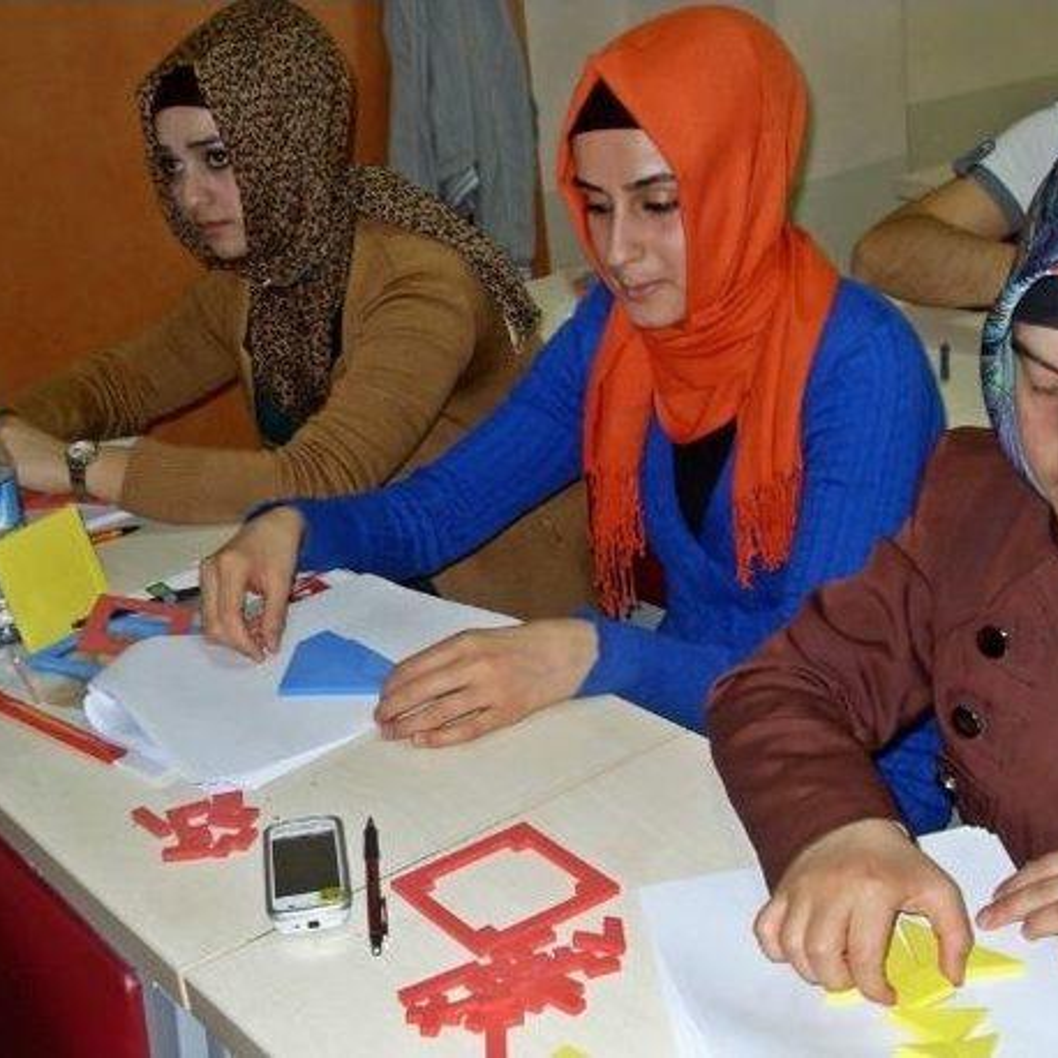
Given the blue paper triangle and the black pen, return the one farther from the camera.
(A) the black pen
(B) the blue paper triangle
B

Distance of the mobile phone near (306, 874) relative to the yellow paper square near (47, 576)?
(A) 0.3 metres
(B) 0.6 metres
B

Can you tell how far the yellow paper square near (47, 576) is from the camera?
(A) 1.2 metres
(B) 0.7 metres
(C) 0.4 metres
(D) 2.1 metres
D

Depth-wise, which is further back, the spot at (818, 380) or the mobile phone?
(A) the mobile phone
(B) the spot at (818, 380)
B

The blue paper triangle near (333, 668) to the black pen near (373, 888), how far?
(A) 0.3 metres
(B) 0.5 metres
A

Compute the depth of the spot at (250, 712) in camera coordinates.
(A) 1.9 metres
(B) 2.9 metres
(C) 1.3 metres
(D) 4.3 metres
A

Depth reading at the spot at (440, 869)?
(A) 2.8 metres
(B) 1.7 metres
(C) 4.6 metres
B

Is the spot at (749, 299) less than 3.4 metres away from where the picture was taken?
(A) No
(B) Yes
B

